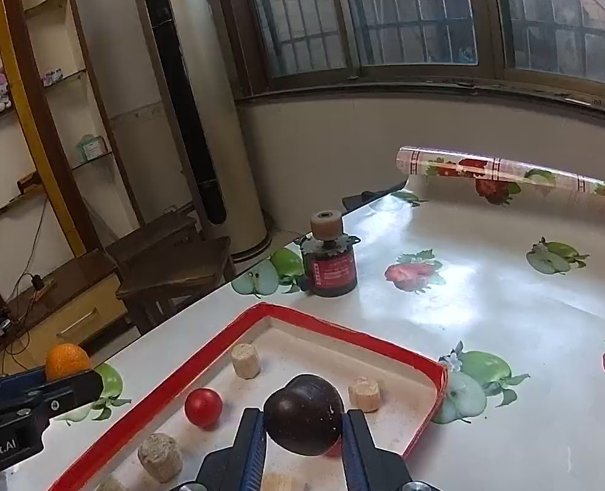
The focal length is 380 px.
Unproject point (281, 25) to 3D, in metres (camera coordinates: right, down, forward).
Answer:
(-0.114, -1.279, 1.918)

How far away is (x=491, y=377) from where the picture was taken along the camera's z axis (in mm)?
277

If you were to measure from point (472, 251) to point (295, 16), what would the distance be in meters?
1.904

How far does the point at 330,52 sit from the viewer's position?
1802 millimetres

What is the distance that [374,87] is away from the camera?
1464 mm

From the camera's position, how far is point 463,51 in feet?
4.256

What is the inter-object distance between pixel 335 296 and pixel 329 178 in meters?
1.528

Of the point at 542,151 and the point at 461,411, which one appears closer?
the point at 461,411

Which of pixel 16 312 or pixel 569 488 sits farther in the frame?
pixel 16 312

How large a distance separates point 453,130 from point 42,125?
6.037ft

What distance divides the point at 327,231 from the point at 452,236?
8.09 inches

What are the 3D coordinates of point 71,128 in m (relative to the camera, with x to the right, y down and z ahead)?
(-1.208, -0.690, 1.703)

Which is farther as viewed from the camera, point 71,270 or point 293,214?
point 293,214

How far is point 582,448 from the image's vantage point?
19.5 cm

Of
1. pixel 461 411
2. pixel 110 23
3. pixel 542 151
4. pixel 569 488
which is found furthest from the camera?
pixel 110 23

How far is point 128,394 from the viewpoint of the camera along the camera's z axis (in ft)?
1.081

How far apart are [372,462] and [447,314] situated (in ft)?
1.003

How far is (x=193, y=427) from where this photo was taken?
285mm

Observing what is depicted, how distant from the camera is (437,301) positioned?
379 millimetres

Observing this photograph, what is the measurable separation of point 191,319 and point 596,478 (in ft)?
1.349

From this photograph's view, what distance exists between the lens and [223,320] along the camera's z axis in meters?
0.402

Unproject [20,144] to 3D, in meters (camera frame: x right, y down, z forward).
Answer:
(-1.426, -0.609, 1.523)

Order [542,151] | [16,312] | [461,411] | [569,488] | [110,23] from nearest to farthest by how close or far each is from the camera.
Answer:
1. [569,488]
2. [461,411]
3. [542,151]
4. [16,312]
5. [110,23]
